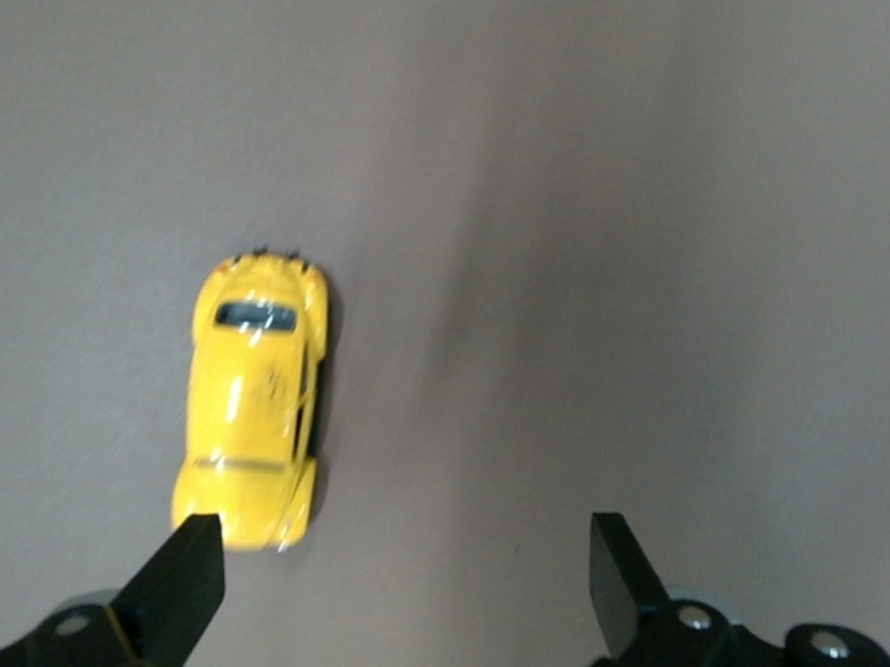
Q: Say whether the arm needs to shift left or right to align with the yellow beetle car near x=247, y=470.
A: left
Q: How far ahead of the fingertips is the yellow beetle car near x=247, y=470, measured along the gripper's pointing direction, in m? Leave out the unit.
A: 0.043
